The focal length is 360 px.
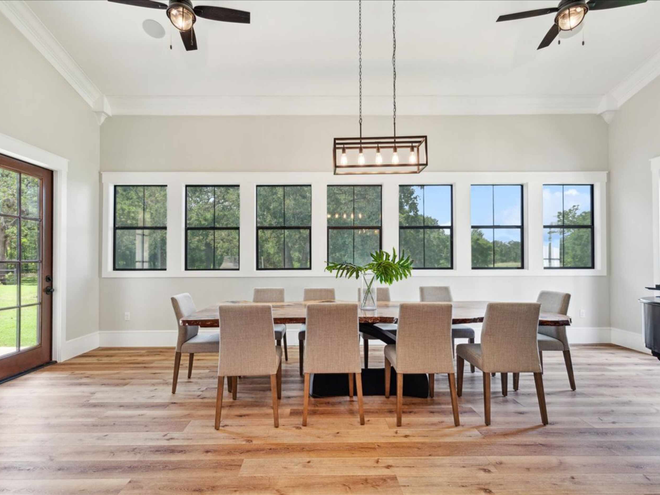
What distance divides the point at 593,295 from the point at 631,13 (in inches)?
131

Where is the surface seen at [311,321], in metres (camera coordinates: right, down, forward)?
(-0.13, 0.52, 2.52)

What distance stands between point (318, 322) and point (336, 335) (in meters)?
0.16

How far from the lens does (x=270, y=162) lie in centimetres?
490

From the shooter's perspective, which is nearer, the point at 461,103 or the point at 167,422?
the point at 167,422

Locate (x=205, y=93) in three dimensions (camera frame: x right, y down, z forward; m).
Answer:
(-1.69, -2.08, 4.75)

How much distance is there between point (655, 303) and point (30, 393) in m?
4.73

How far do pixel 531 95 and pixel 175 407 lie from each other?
220 inches

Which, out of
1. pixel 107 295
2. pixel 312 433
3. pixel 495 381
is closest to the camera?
pixel 312 433

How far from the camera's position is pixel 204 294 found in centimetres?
482

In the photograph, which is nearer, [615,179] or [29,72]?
[29,72]

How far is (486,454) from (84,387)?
335cm

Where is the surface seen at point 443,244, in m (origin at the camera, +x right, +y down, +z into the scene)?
(1.57, -0.03, 5.04)

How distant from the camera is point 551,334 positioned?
3298mm

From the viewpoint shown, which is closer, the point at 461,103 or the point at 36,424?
the point at 36,424

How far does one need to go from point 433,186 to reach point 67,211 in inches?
185

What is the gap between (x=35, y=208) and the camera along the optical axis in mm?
3802

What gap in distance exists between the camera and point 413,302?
258 centimetres

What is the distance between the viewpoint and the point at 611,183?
5.03 metres

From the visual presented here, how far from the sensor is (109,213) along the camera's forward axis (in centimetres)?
479

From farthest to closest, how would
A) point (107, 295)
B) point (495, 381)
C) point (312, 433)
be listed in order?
point (107, 295) → point (495, 381) → point (312, 433)

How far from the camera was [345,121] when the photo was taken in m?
4.93

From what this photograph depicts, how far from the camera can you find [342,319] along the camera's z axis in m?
2.52
